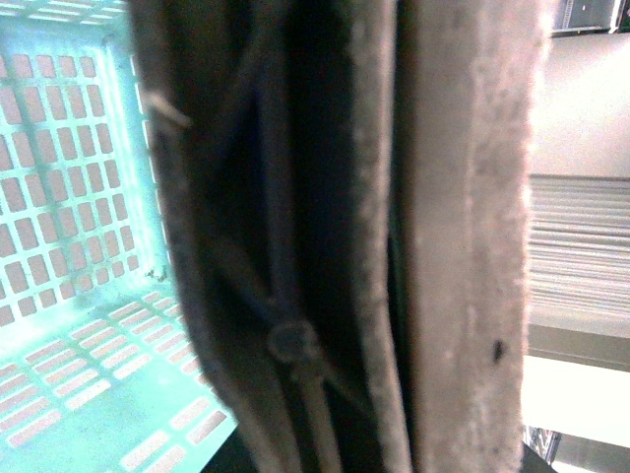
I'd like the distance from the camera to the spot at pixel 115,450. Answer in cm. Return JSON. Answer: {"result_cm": 20.6}
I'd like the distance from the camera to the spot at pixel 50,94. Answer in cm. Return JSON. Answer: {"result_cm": 25.7}
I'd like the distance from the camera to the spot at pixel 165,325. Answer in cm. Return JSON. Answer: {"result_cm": 29.3}
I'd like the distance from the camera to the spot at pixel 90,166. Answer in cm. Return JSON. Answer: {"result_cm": 28.7}
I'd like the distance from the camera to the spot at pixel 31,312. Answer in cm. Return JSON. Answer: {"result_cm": 27.3}
